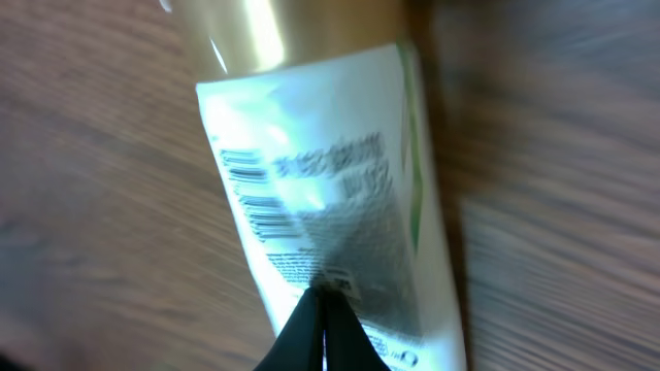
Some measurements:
Query: how far between the spot at column 516, row 167 and the spot at column 297, row 88
Answer in centimetres.
Result: Approx. 6.3 centimeters.
Query: Would the spot at column 627, row 124 be farther from the viewpoint than the spot at column 42, row 251?
Result: No.
Query: the depth at the spot at column 152, row 302 (centimetres)?
Result: Approx. 18.6 centimeters.
Query: Could you check which is nearer to the camera, the spot at column 109, row 307 or the spot at column 516, row 167?
Result: The spot at column 516, row 167.
Query: Tell me if the spot at column 305, row 304 is beyond 3.5 centimeters from the camera.
Result: Yes.
Query: How far away from the viewer does the spot at column 297, row 88 sit (centimetres)?
Result: Approx. 6.4 centimeters.
Query: Determine the distance from the spot at column 152, row 302 to the spot at column 305, row 304. Answer in centimetres.
Result: Approx. 14.5 centimeters.
